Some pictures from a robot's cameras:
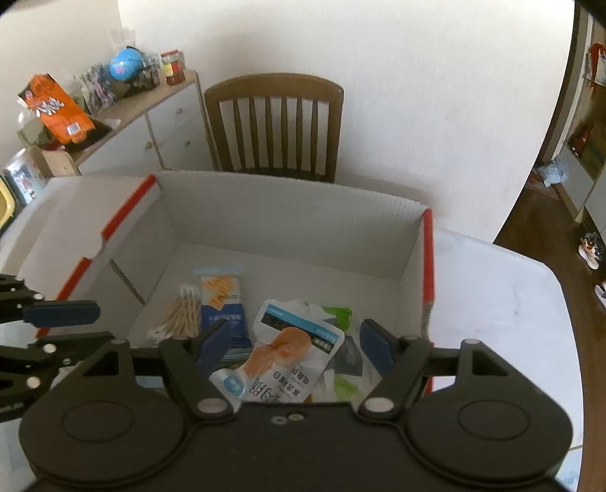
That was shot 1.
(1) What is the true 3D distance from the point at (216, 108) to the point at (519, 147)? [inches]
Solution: 42.3 inches
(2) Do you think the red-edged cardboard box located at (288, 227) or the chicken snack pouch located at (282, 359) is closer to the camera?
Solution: the chicken snack pouch
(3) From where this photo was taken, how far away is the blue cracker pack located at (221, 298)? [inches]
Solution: 10.3 inches
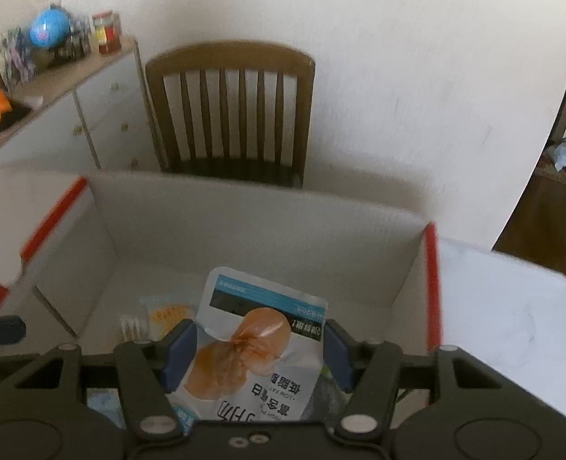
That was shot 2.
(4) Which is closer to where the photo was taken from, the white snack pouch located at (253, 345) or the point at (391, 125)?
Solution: the white snack pouch located at (253, 345)
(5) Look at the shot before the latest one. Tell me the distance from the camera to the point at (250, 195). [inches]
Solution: 10.4 inches
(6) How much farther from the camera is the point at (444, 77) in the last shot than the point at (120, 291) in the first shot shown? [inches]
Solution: 21.1 inches
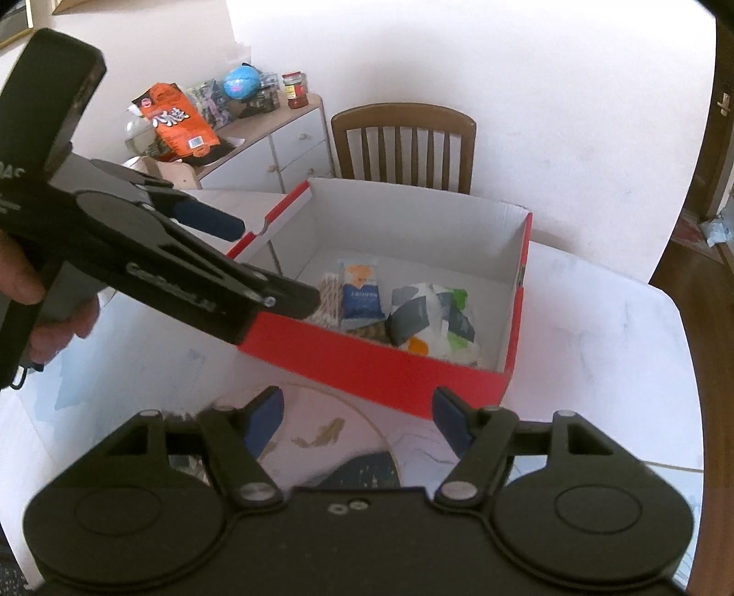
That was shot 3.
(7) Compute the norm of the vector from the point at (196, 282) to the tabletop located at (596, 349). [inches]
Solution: 15.6 inches
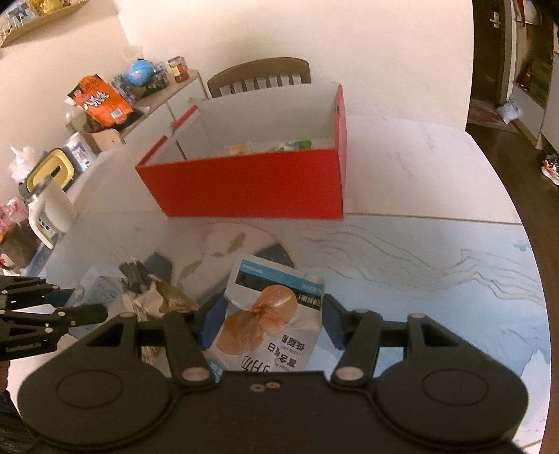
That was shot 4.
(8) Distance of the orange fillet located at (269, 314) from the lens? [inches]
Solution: 5.5 inches
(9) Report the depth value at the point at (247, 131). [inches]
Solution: 19.0 inches
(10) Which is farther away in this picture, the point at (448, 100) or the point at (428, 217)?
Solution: the point at (448, 100)
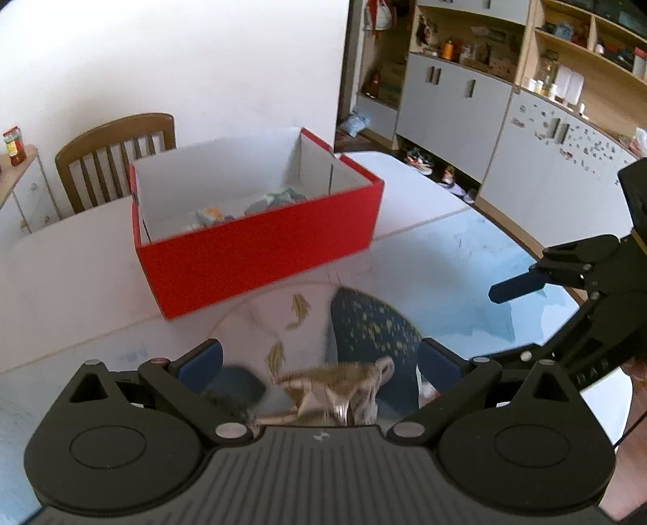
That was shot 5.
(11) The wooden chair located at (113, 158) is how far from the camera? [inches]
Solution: 33.9 inches
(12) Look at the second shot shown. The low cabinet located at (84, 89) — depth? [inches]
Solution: 28.5 inches
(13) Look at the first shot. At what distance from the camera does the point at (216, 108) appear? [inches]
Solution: 32.7 inches
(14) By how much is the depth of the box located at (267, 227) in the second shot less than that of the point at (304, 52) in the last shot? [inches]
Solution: 29.4 inches
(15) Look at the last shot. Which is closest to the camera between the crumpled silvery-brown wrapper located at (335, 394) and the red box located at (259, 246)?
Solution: the crumpled silvery-brown wrapper
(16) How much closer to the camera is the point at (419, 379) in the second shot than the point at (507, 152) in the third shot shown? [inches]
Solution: 33.2 inches
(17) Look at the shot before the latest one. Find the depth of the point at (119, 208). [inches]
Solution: 18.9 inches
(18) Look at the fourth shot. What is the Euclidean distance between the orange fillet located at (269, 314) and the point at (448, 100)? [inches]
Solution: 50.0 inches
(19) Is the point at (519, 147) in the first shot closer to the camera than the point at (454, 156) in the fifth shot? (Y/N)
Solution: Y
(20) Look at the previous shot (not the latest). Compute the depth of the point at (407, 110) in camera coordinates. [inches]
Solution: 38.8 inches
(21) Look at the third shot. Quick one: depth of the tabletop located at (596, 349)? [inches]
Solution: 12.7 inches
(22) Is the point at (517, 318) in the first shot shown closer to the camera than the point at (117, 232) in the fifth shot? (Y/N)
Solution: Y
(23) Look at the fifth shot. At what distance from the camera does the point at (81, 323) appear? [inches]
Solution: 11.2 inches
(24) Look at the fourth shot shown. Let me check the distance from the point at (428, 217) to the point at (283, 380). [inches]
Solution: 12.7 inches
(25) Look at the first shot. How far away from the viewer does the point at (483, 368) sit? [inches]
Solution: 2.8 inches
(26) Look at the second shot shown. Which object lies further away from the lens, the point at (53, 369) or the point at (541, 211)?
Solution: the point at (541, 211)
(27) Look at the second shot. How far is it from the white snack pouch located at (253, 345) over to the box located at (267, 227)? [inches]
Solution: 5.1 inches
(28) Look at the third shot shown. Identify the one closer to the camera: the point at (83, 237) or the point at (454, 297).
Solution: the point at (83, 237)
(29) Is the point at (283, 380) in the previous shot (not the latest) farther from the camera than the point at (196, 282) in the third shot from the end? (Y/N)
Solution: N
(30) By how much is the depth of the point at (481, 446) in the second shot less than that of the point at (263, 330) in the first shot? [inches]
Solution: 7.0 inches
